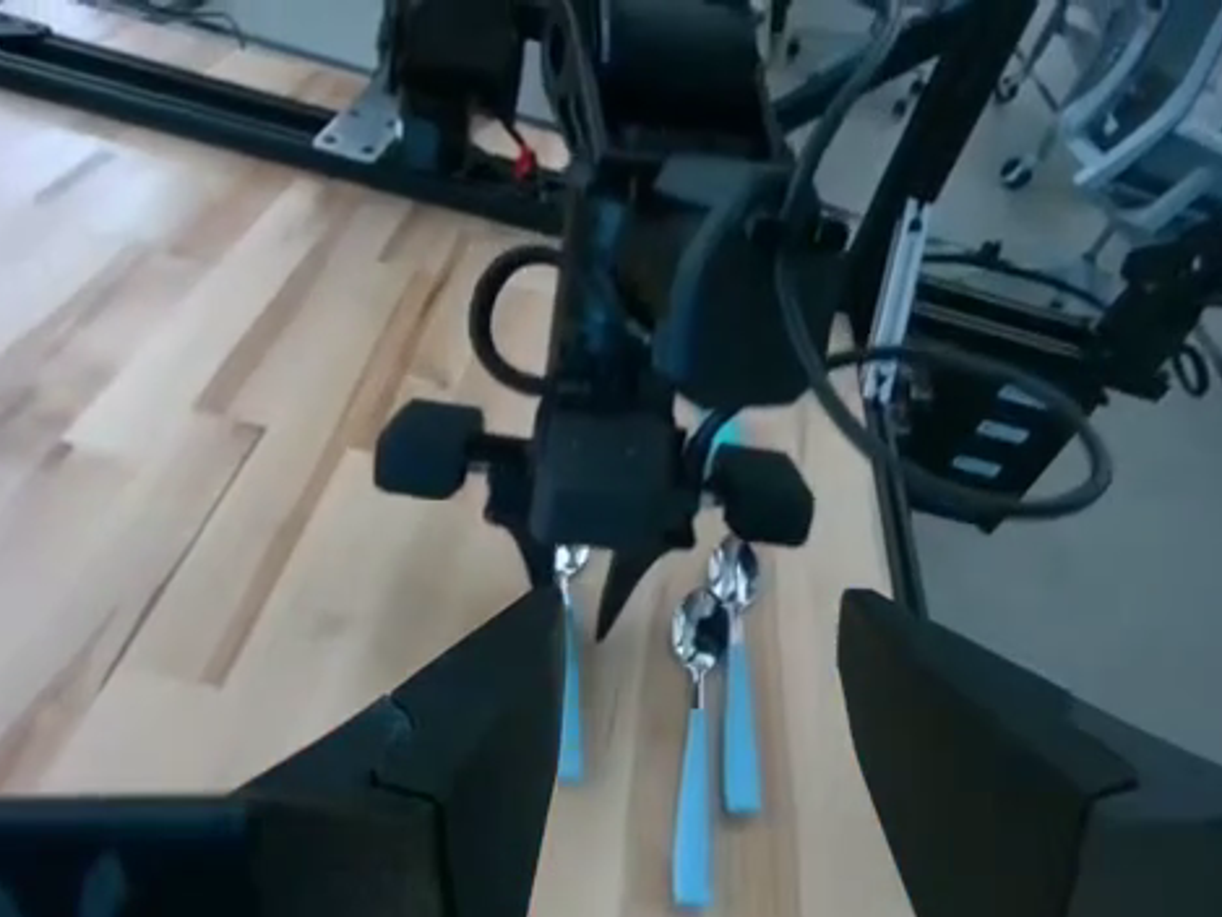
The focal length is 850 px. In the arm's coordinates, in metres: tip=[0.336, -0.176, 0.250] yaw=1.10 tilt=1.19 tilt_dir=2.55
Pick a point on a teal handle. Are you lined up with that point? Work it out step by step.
Teal handle: pixel (743, 782)
Going straight down, the gripper lands: below the picture
Error right in the picture ~ 0.111 m
Error up in the picture ~ 0.111 m
Picture right, in the arm's axes = (cos(yaw), sin(yaw)) = (cos(1.10), sin(1.10)) = (0.454, 0.891)
Picture up, in the arm's axes = (-sin(yaw), cos(yaw)) = (-0.891, 0.454)
Move = error right * picture right + error up * picture up = 0.111 * (0.454, 0.891) + 0.111 * (-0.891, 0.454) = (-0.049, 0.149) m
New position = tip + move = (0.336, -0.176) + (-0.049, 0.149) = (0.287, -0.027) m
Length of the move = sqrt((-0.049)**2 + 0.149**2) = 0.157 m
Lined up (within 0.02 m)? 0.157 >= 0.02, so no
